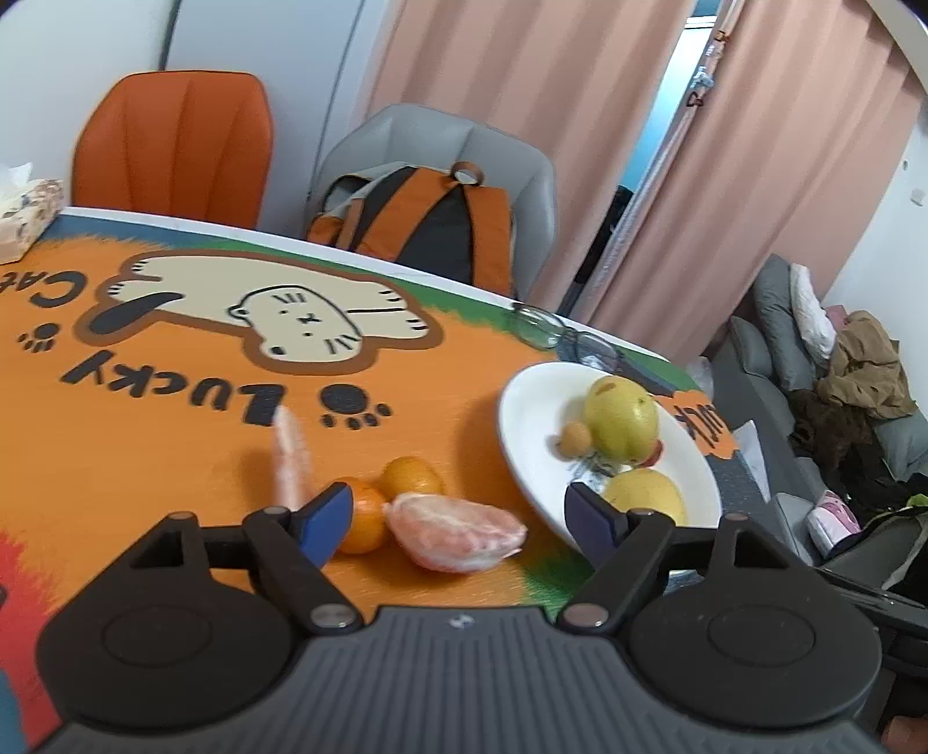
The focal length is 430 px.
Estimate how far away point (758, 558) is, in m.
0.07
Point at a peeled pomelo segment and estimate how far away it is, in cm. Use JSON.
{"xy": [449, 535], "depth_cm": 20.1}
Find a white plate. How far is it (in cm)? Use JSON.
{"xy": [543, 396], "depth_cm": 34.8}
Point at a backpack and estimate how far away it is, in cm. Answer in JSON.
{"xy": [420, 218], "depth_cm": 68.4}
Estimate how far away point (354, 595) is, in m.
0.20
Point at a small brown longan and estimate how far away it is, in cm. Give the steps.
Location: (575, 443)
Edges: (575, 421), (575, 457)
Size in the image = 457 - 421 = 36 px
Physical size ≈ 2.9 cm
Distance = focal length · physical size / size in the image = 430 · 2.9 / 36 = 34.6 cm
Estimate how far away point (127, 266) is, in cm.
32.7
